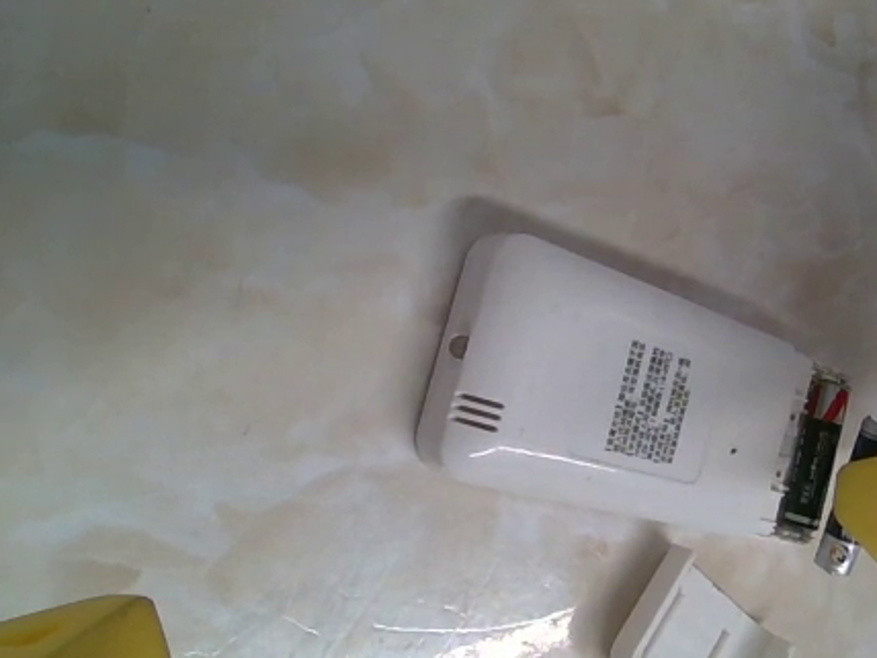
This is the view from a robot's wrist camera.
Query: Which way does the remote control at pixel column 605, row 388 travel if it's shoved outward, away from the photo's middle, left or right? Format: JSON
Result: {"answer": "right"}
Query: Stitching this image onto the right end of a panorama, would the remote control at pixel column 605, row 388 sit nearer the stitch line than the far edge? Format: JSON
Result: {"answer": "no"}
